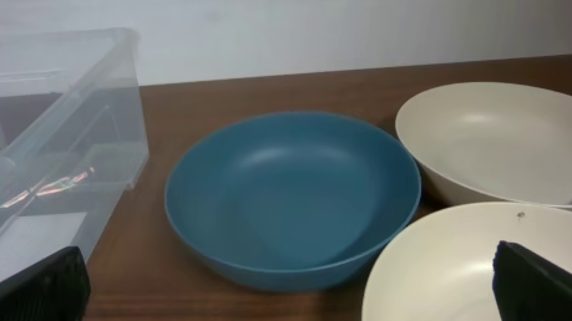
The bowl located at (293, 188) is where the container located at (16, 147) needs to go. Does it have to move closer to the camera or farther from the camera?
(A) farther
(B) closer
A
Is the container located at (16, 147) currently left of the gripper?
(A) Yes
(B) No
A
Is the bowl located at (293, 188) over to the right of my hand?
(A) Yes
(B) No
A
